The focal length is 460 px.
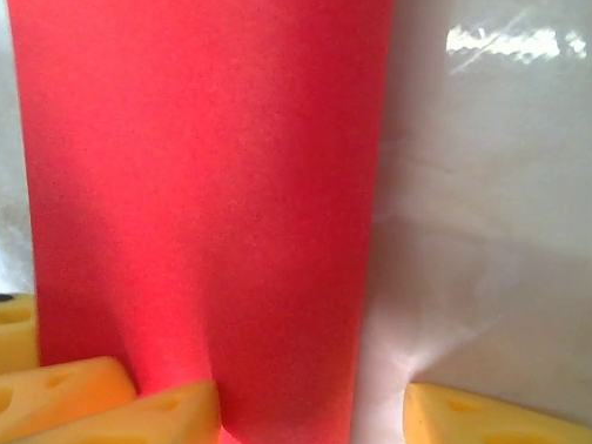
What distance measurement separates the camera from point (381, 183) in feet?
0.250

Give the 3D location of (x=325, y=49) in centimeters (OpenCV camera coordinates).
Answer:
(0.4, -2.5, 6.7)

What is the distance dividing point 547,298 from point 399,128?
0.034 m

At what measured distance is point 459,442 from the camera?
0.065 metres

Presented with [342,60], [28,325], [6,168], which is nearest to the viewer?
[342,60]

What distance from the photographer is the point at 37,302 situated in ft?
0.415

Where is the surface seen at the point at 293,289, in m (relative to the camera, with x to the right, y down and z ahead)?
(0.000, 0.012, 0.084)

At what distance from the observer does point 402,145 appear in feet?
0.235

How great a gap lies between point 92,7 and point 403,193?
0.070 metres

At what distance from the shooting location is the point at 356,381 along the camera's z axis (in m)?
0.097

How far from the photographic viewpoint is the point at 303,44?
0.221 ft

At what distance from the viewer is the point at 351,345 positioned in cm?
9.0

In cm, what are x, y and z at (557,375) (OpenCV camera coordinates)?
(4.1, 2.4, 7.1)

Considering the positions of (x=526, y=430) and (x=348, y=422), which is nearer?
(x=526, y=430)

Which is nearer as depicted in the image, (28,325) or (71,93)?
(71,93)

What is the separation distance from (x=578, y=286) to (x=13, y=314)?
0.469 ft

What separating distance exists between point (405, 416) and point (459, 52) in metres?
0.069

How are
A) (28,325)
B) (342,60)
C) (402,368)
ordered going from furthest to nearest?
(28,325)
(402,368)
(342,60)

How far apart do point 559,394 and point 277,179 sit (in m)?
0.057

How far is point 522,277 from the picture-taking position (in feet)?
0.225

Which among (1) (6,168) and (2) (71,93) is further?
(1) (6,168)

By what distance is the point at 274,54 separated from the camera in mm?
70

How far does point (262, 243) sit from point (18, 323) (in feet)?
0.293
